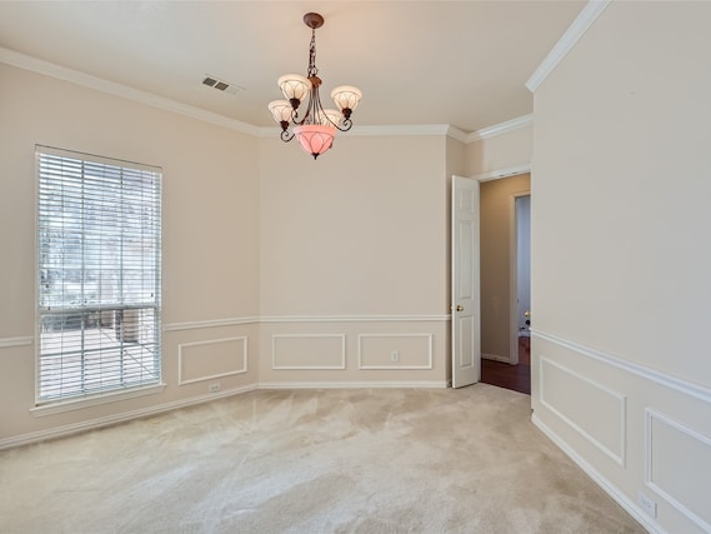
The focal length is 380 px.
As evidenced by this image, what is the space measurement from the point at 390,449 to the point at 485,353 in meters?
3.46

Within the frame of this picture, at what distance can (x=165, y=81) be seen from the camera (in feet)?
11.4

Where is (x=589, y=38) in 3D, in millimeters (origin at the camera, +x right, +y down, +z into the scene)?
(1556, -1520, 2489)

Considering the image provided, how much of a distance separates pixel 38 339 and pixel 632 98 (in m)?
4.50

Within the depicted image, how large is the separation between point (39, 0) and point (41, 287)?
6.66ft

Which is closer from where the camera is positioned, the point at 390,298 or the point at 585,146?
the point at 585,146

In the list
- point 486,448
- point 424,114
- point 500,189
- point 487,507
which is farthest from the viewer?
point 500,189

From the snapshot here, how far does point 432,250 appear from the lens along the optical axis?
14.7 ft

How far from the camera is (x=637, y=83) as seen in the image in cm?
206

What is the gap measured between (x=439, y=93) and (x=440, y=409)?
10.1 feet

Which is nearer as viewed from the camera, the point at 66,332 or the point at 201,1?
the point at 201,1

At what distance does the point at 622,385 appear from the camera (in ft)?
7.16

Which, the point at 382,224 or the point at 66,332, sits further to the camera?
the point at 382,224

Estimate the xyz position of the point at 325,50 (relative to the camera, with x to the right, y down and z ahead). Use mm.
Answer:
(-227, -1656, 2933)

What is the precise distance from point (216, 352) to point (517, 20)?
4004mm

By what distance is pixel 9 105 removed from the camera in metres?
3.03

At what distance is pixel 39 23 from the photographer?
8.79 ft

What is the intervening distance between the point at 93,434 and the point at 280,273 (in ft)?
7.36

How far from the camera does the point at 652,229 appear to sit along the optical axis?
193cm

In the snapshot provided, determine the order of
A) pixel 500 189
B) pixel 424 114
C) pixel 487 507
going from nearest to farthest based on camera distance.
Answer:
pixel 487 507 < pixel 424 114 < pixel 500 189

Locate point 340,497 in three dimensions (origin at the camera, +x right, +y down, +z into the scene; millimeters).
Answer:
(-88, 1390, 2310)

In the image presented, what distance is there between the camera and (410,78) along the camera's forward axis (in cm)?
335

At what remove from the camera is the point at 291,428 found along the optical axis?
334 cm
